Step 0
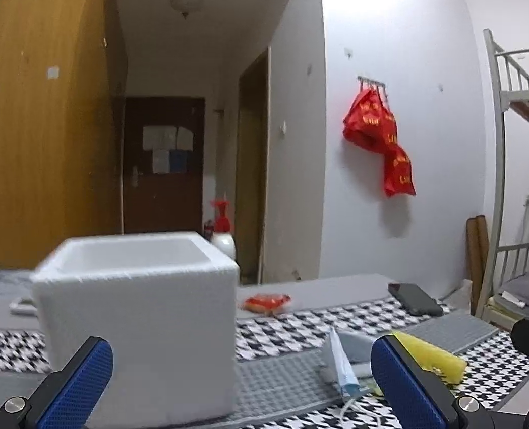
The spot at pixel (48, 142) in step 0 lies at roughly 1.17 meters from the camera.
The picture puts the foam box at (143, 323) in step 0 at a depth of 0.22 meters.
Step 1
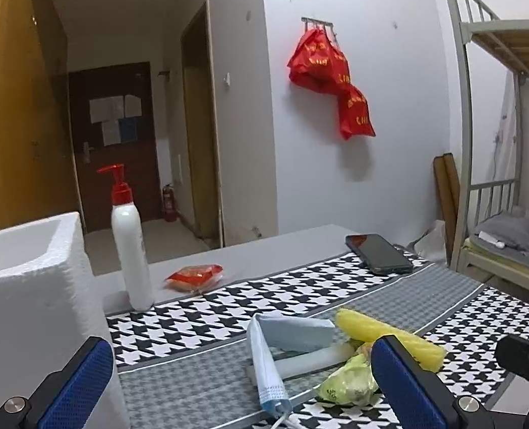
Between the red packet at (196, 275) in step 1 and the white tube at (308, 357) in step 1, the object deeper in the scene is the red packet.
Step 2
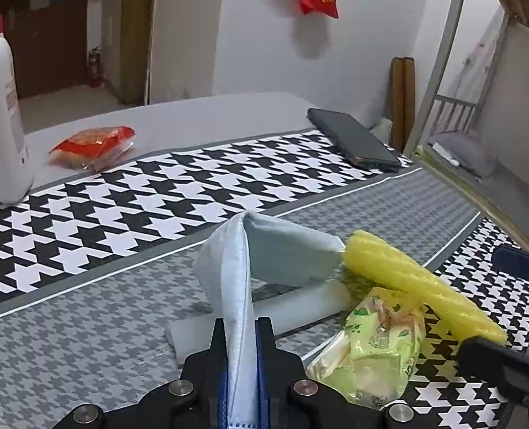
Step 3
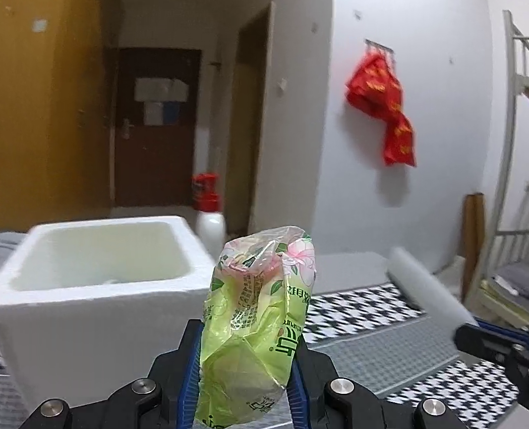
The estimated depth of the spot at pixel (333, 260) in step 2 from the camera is 0.16 meters.
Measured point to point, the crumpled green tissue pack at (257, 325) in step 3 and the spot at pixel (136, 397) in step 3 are 0.05 meters apart.
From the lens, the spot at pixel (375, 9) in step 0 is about 1.57 meters away.
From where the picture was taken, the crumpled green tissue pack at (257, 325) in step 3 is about 0.10 meters away.
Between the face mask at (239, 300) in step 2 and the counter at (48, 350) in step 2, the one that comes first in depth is the face mask.
